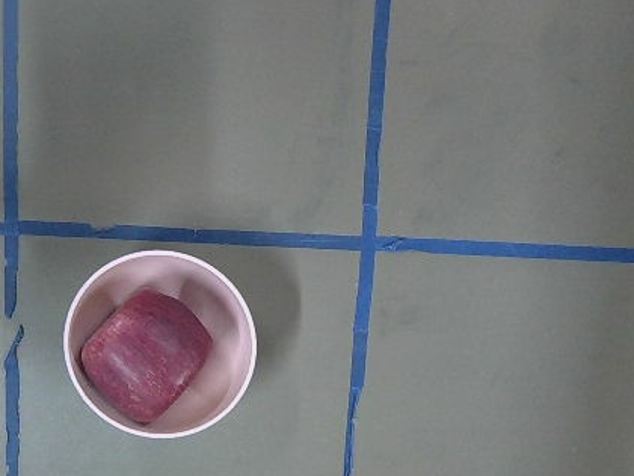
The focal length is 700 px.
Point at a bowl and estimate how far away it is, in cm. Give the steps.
Position in the image: (177, 275)
Endpoints: (64, 345), (255, 345)
Size in the image = 255 - 64 = 191 px
Real size ≈ 11.8 cm
Distance = focal length * real size / size in the image = 700 * 11.8 / 191 = 43.2 cm
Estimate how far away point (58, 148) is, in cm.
47.1
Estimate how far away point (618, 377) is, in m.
0.493
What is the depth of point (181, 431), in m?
0.443
